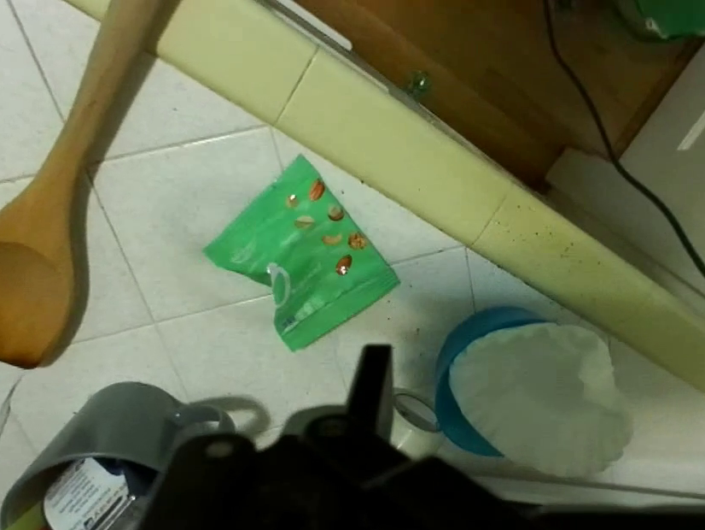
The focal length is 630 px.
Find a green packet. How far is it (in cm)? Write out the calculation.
Position in the image: (305, 257)
Edge pixels: (251, 201), (353, 316)
Span in pixels = √((353 − 251)² + (316 − 201)²) = 154 px
True span ≈ 9.7 cm
Depth = focal length × true span ÷ span in pixels = 630 × 9.7 ÷ 154 = 39.7 cm
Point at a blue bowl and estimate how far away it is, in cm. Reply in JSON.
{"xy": [447, 410], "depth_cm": 46.3}
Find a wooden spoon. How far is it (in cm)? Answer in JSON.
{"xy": [16, 282], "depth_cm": 36.4}
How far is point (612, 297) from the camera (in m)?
0.488
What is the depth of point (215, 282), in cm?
41.0
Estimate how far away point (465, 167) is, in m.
0.410
